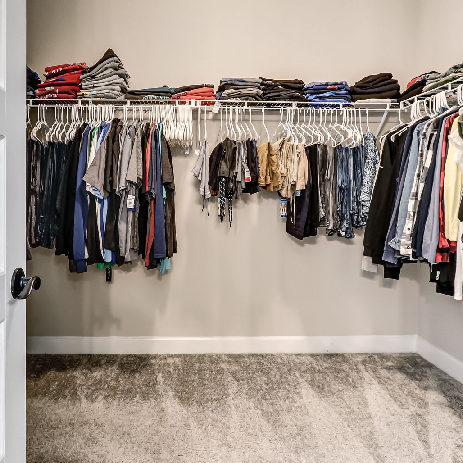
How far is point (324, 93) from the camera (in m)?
2.680
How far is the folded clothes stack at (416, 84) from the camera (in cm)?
254.7
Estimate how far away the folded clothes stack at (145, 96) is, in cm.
264.8
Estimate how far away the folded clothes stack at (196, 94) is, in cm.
265.8
